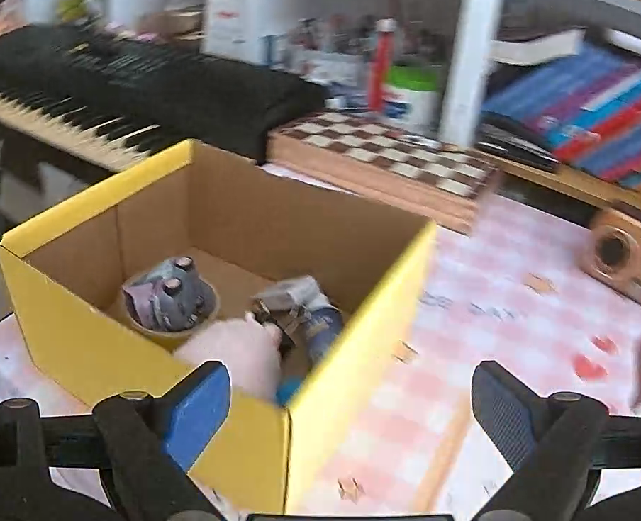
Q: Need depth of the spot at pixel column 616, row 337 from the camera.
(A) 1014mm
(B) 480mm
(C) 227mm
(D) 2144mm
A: B
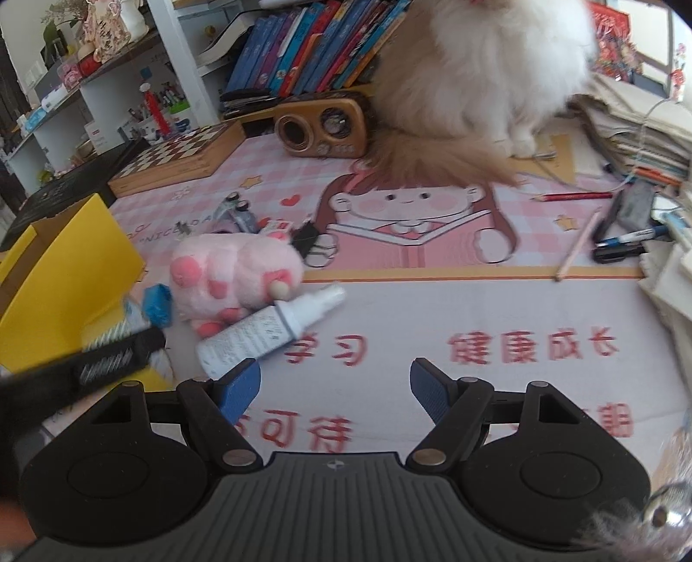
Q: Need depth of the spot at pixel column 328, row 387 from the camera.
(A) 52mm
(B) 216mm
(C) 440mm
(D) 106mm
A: B
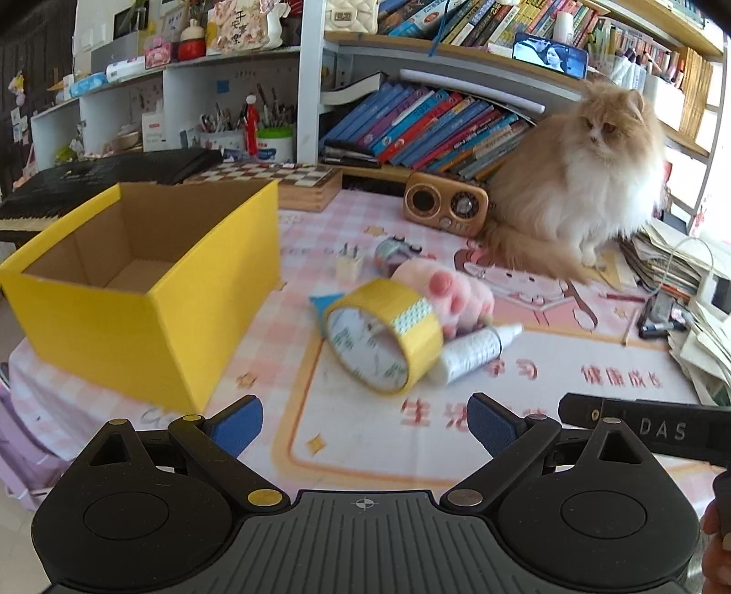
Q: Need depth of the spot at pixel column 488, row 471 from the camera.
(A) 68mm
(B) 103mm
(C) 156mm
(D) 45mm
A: A
